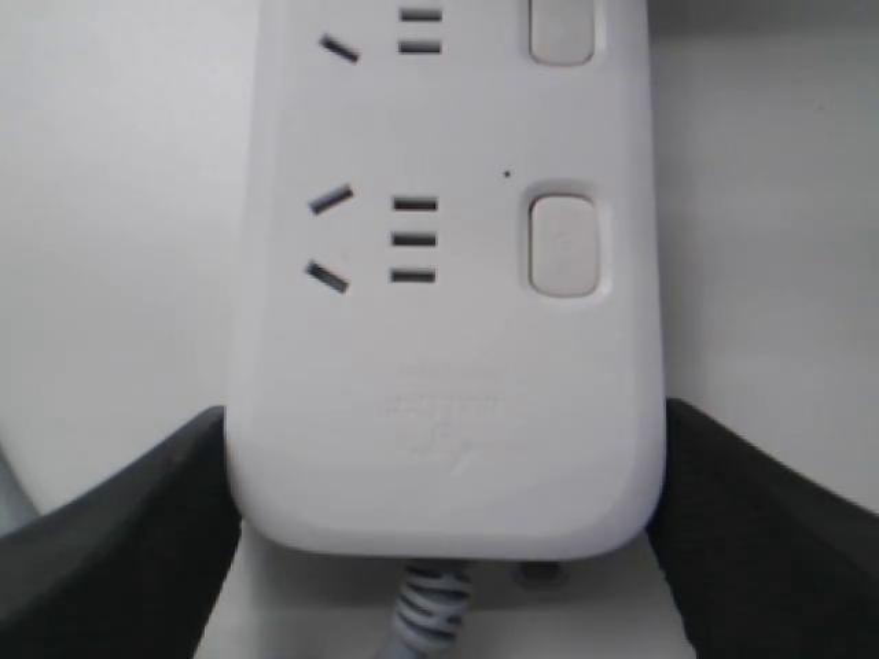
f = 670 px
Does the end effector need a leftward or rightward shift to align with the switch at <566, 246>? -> Right.
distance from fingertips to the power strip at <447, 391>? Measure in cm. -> 2.3 centimetres.
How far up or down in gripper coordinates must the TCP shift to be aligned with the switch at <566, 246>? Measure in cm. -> 4.1 centimetres up.
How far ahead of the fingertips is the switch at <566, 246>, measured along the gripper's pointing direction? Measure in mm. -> 5 millimetres.
